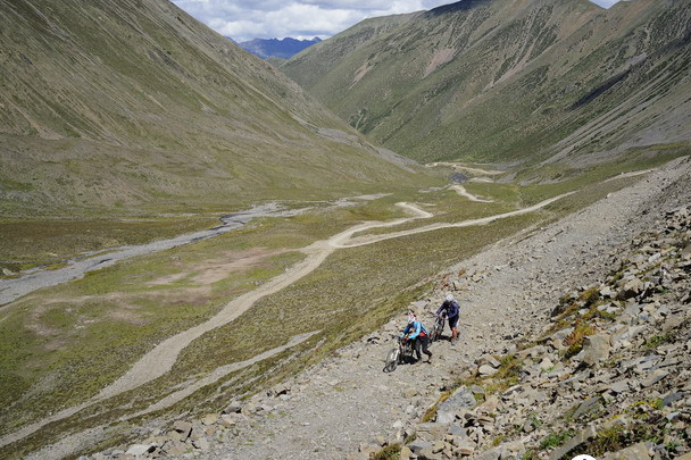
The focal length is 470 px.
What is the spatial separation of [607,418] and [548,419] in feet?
7.57

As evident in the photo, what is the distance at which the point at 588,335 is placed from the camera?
679 inches

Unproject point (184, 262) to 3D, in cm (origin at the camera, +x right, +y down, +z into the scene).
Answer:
(-2744, 570, 8040)

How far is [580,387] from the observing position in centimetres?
1378

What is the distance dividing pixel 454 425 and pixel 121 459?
1390 centimetres

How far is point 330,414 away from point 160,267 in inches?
2516

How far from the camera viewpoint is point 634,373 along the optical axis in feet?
42.2

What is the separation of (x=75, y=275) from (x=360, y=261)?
46.9 m

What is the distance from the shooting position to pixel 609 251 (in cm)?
2971

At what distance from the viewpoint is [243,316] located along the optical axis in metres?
53.4

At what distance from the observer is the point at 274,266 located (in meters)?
76.9

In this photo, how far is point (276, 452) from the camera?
737 inches

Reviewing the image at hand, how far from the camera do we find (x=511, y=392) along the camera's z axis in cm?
1589

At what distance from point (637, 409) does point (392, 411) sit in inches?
442

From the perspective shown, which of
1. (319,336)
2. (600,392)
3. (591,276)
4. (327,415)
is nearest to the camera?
(600,392)

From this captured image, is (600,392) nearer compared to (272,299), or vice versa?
(600,392)

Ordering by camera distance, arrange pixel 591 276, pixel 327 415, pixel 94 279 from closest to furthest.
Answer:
pixel 327 415 < pixel 591 276 < pixel 94 279

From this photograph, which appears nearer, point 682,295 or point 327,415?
point 682,295

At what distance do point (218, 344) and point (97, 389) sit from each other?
1059cm

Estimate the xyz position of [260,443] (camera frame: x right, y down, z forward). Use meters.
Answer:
(-3.57, 9.04, 19.61)

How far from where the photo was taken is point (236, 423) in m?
21.5

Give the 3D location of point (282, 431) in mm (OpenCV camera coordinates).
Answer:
(-2768, 8869, 20411)

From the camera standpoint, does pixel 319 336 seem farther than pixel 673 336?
Yes
